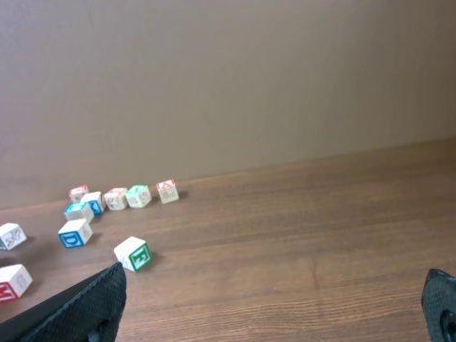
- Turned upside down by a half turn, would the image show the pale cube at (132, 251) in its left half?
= no
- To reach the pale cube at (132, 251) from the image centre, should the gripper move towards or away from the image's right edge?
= away from
